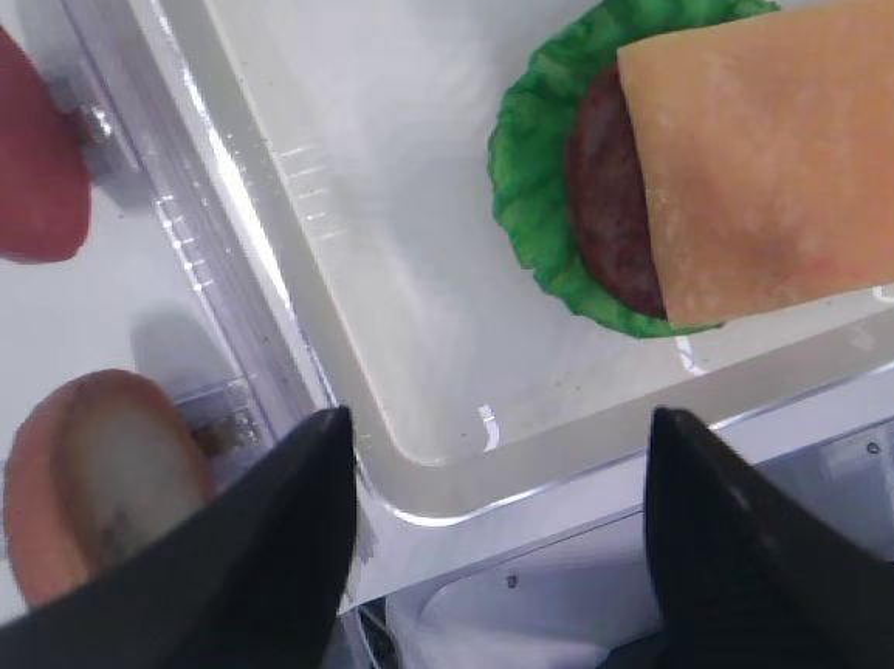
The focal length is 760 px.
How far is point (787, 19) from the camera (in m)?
0.211
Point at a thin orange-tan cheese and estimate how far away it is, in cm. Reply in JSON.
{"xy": [780, 120], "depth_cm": 21.7}
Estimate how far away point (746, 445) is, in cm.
30.4
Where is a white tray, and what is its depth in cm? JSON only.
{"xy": [357, 53], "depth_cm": 25.3}
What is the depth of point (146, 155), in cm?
25.3
